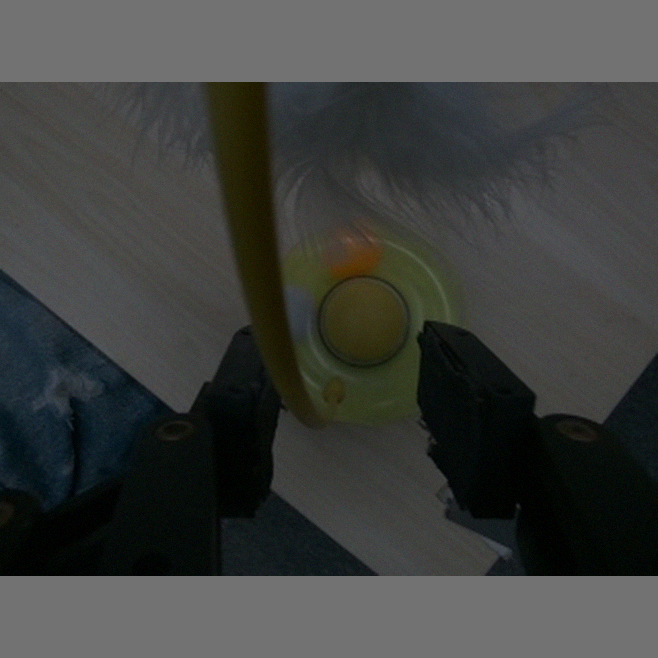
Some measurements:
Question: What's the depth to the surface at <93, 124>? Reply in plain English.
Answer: That's 240 mm.

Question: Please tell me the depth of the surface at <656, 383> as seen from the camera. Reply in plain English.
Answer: That's 857 mm.

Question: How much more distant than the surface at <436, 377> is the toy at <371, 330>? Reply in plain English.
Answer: About 83 mm further away.

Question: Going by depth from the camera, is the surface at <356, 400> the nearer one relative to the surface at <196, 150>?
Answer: Yes

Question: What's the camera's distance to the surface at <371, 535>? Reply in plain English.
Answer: 233 mm or so.

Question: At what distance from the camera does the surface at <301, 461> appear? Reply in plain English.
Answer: Its depth is about 235 mm.

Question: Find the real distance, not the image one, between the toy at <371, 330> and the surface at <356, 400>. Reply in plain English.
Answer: Best guess: 30 mm.

